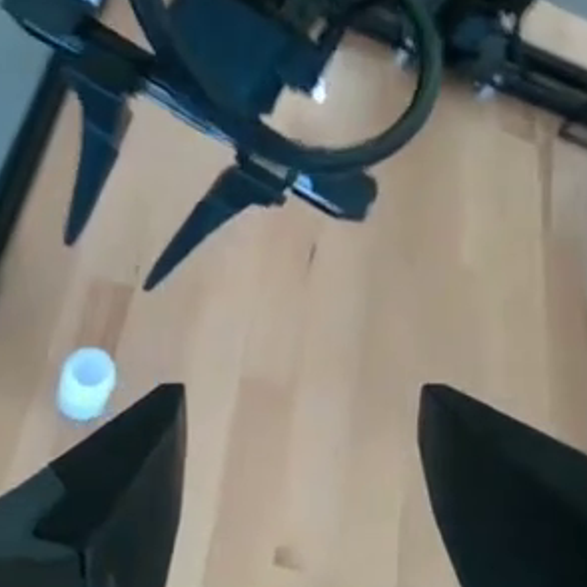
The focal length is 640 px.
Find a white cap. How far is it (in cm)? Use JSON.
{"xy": [88, 372], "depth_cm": 39.1}
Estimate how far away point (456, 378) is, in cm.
54.6
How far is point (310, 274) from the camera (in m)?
0.544
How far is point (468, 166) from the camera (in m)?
0.656
